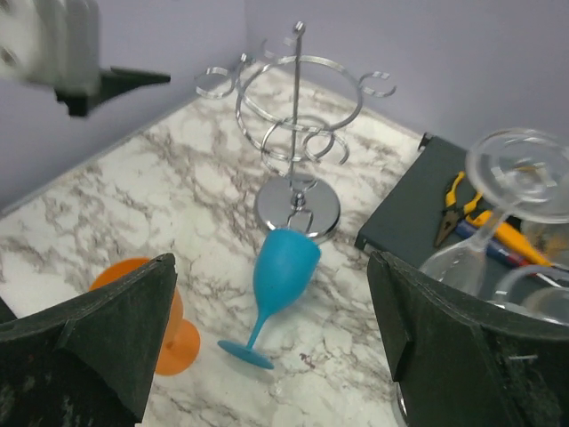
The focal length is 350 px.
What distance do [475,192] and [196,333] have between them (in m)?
0.49

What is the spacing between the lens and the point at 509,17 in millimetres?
514

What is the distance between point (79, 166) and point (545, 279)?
2.581 ft

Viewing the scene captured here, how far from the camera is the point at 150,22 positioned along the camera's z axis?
2.142 ft

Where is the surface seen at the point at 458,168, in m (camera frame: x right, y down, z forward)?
(0.303, -0.084, 0.613)

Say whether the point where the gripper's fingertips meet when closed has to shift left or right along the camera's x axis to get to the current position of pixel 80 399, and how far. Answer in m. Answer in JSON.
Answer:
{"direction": "left", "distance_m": 0.043}

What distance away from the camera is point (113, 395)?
0.10 meters

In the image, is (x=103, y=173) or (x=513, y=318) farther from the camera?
(x=103, y=173)

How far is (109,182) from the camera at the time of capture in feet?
2.04

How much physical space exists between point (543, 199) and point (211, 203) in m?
0.49

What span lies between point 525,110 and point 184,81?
68.0cm

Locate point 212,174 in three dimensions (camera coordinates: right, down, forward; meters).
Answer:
(-0.138, -0.076, 0.642)

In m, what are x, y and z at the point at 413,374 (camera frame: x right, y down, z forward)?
(0.038, 0.047, 0.103)

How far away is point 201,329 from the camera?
475 millimetres

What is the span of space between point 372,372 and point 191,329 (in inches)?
9.68

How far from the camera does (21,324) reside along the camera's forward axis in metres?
0.08

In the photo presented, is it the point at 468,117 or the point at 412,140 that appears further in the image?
the point at 412,140

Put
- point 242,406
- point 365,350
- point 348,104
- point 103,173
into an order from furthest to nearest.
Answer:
point 348,104 > point 103,173 > point 365,350 > point 242,406

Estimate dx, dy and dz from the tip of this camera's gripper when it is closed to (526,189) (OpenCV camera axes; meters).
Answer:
(0.144, -0.035, 0.050)

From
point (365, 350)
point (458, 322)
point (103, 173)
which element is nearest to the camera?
point (458, 322)

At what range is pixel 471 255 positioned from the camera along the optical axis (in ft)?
0.89

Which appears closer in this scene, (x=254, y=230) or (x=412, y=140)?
(x=254, y=230)

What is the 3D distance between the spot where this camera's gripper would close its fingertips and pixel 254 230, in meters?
0.43

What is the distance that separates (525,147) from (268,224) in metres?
0.40

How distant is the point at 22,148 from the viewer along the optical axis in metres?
0.59

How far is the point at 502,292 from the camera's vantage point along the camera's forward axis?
0.48 meters

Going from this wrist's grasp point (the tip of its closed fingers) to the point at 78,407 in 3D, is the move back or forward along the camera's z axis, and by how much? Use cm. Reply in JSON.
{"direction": "back", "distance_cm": 6.9}
